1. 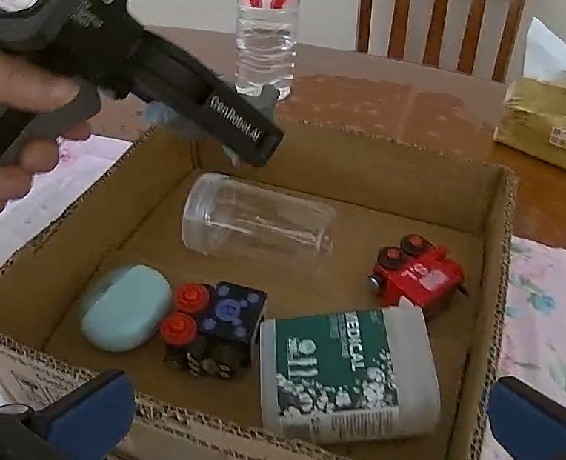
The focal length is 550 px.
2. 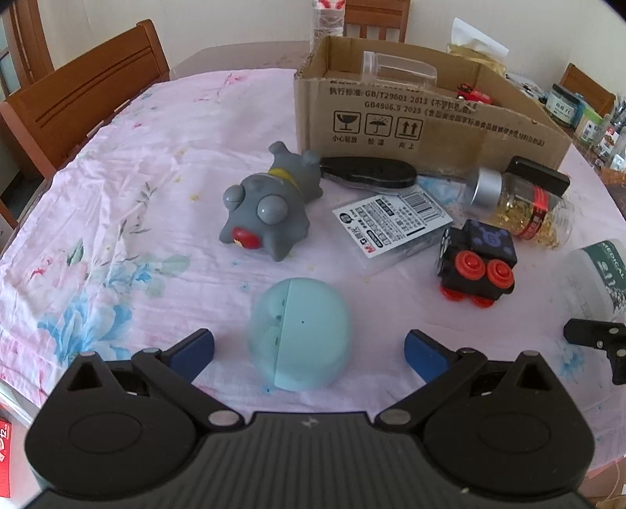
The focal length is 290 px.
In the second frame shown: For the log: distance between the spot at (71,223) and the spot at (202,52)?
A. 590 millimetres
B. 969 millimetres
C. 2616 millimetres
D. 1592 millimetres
A.
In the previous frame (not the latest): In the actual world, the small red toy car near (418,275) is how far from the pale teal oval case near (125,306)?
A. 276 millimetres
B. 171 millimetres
B.
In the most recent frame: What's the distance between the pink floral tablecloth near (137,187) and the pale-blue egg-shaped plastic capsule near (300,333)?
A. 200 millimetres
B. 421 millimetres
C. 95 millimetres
A.
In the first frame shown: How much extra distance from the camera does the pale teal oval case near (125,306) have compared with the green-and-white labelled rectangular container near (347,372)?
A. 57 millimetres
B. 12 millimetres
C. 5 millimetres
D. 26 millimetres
A.
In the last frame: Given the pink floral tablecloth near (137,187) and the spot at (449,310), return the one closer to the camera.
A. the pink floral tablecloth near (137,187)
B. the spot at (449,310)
B.
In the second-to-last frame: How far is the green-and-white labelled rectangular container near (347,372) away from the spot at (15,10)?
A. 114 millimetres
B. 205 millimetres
B.
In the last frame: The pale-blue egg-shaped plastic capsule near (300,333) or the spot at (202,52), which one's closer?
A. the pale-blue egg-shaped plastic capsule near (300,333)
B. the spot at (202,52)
A.
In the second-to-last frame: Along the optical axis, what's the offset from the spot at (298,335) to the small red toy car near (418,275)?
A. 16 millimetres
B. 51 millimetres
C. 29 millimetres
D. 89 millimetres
B.
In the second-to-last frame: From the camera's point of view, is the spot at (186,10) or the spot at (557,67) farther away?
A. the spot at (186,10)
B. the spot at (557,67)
A.
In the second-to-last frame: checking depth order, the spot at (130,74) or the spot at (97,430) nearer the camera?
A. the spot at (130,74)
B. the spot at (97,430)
B.
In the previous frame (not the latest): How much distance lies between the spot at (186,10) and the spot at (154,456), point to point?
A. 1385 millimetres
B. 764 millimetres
A.
